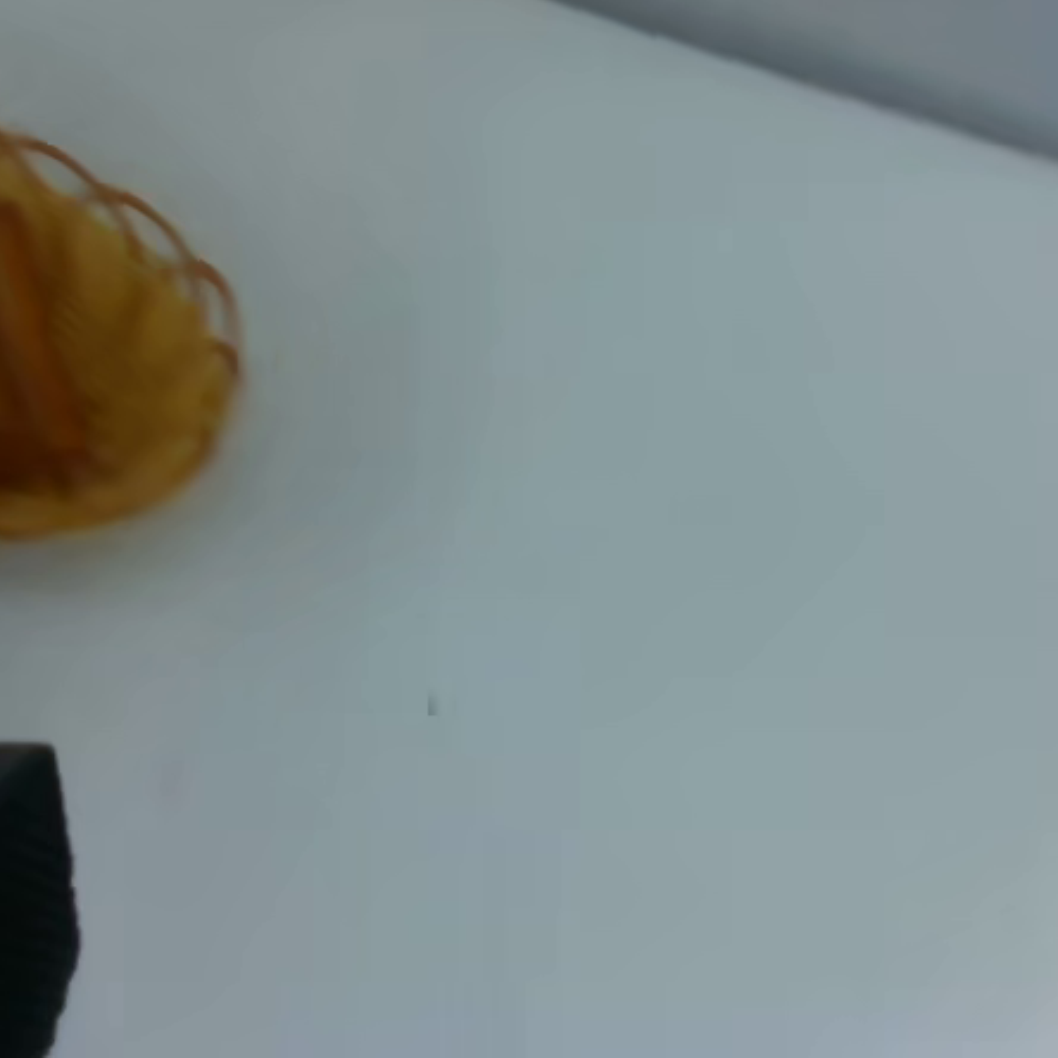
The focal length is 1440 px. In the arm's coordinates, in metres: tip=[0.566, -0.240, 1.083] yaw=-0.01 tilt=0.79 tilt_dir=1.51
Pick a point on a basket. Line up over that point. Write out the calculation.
Basket: pixel (174, 402)
Going straight down, the gripper lands at: (500, 1021)
Gap right in the image ≈ -0.101 m
Gap up in the image ≈ 0.172 m
Image right, in the arm's axes = (cos(yaw), sin(yaw)) = (cos(-0.01), sin(-0.01)) = (1.000, -0.010)
Image up, in the arm's axes = (-sin(yaw), cos(yaw)) = (0.010, 1.000)
Move = gap right * image right + gap up * image up = -0.101 * (1.000, -0.010) + 0.172 * (0.010, 1.000) = (-0.099, 0.173) m
Target = tip + move = (0.566, -0.240) + (-0.099, 0.173) = (0.467, -0.067) m
Distance to move = sqrt((-0.099)^2 + 0.173^2) = 0.199 m
Lined up before the move (within 0.02 m)? 0.199 >= 0.02, so no
